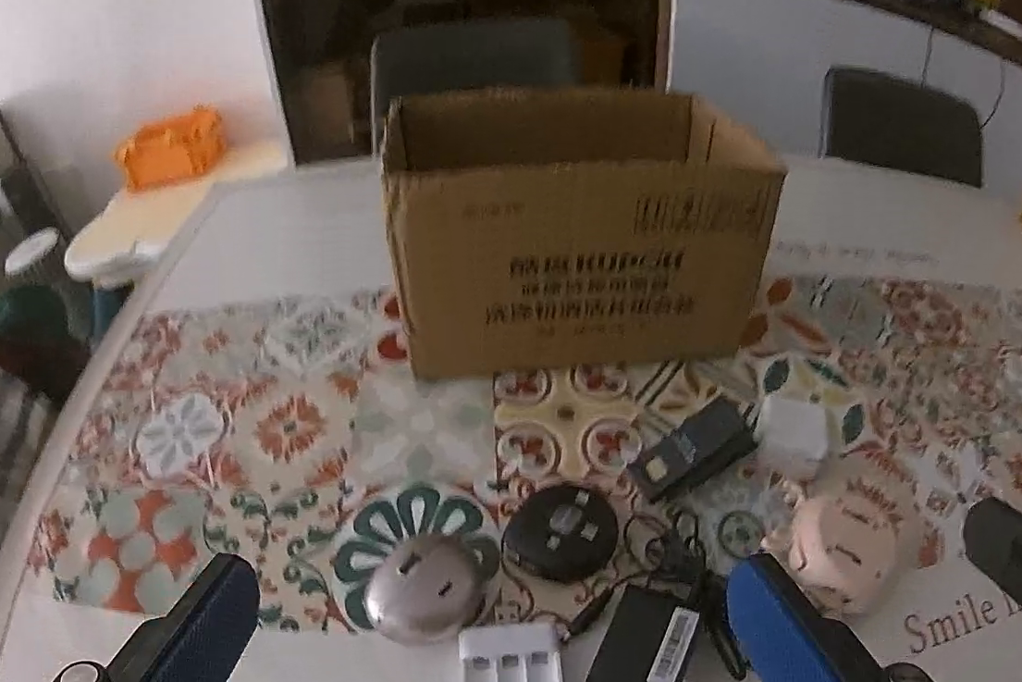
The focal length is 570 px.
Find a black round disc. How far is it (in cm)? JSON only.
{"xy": [562, 532], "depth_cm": 27.3}
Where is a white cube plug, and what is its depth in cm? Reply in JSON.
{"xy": [792, 427], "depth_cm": 30.6}
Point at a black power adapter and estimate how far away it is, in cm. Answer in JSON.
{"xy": [650, 650], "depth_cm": 22.5}
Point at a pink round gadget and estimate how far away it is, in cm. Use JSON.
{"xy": [852, 551], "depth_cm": 24.0}
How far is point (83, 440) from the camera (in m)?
0.362
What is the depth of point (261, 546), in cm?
30.2
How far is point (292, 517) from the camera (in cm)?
31.6
